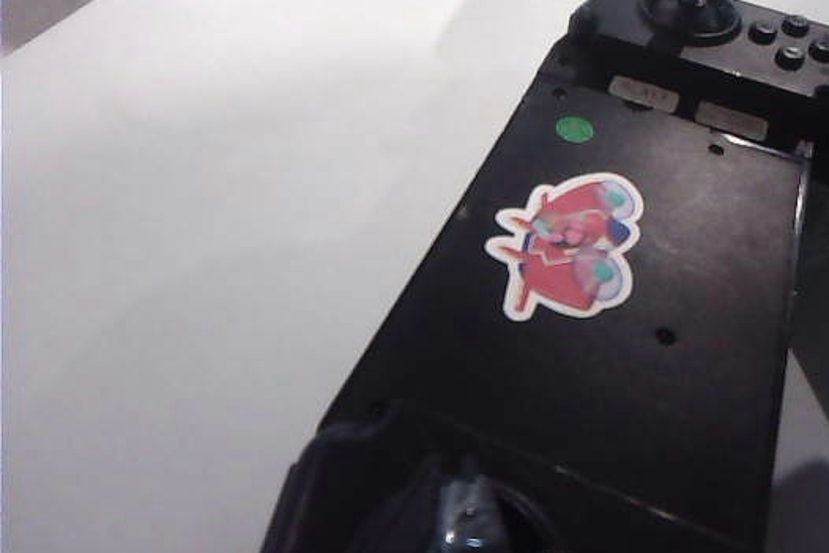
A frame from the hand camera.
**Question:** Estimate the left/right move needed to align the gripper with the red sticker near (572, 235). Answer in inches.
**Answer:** Right: 0.8 in.

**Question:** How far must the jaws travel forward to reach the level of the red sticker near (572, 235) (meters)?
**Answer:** ~0.078 m.

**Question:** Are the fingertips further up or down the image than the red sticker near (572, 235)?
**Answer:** Down.

